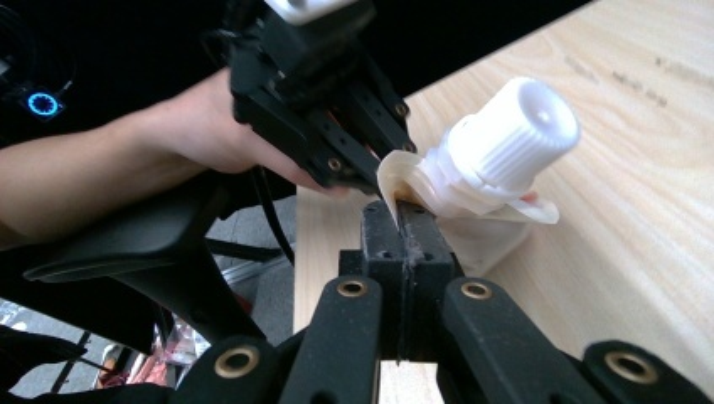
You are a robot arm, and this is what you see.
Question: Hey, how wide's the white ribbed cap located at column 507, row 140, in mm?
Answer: roughly 20 mm

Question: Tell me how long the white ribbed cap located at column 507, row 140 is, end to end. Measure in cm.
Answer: roughly 3 cm

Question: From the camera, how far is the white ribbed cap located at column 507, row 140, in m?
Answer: roughly 0.08 m

